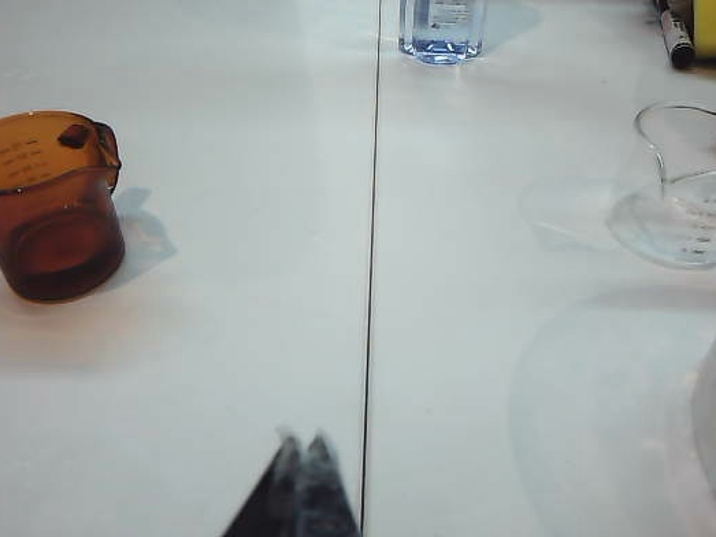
Input: Sighting down the gripper, is the small translucent amber measuring cup at (39,200) within 5 cm of that line?
Output: No
Input: Depth of the small translucent amber measuring cup at (39,200) from the viewer? Report lengths in centimeters.
Output: Approximately 23.3 cm
